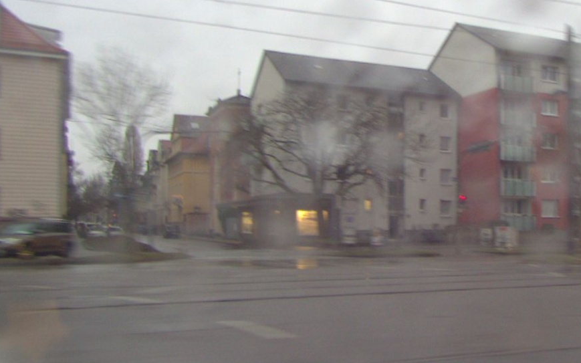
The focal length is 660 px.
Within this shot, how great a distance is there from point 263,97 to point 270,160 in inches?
214

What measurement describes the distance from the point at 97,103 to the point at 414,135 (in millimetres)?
31105

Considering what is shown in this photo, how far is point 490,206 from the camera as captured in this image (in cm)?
4892

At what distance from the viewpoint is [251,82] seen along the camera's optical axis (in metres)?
58.3

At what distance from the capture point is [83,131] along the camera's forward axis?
103 feet

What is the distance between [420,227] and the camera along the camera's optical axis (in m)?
53.1

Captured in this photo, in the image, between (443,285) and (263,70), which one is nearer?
(443,285)

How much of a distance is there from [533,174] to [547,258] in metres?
32.1

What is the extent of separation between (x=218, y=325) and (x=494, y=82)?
148ft

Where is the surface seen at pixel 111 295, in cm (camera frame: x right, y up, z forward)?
(-278, -175, 1110)

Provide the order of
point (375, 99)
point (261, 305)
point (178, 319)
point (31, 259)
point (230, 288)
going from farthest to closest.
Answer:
1. point (375, 99)
2. point (31, 259)
3. point (230, 288)
4. point (261, 305)
5. point (178, 319)

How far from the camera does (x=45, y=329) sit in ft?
26.8

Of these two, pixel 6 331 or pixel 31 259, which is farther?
pixel 31 259

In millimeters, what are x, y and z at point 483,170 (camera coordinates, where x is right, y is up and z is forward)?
(14964, 842, 49579)

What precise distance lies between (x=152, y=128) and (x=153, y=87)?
5.33 ft

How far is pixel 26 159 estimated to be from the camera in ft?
122

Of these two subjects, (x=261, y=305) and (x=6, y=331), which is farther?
(x=261, y=305)

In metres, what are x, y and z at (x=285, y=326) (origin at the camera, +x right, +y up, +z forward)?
(-0.04, -1.73, 8.21)

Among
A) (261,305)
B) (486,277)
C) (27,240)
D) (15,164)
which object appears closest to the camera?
(261,305)

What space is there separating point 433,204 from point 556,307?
44463mm

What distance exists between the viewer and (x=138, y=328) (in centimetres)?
824

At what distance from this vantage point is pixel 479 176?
50.4 metres

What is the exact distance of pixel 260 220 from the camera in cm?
5607
